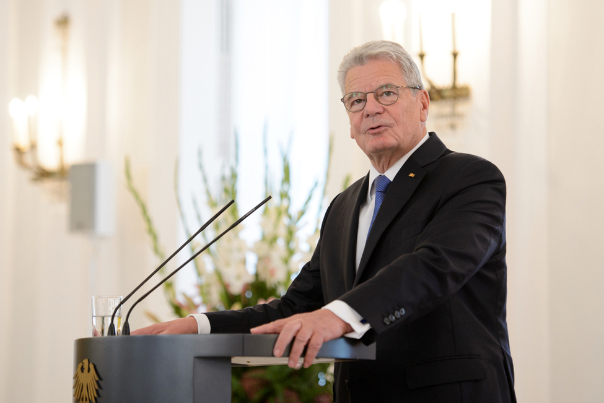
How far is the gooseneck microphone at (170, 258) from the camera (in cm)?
543.1
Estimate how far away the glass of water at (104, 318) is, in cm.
549.5
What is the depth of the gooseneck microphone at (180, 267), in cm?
543.9
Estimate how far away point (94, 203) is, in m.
8.592
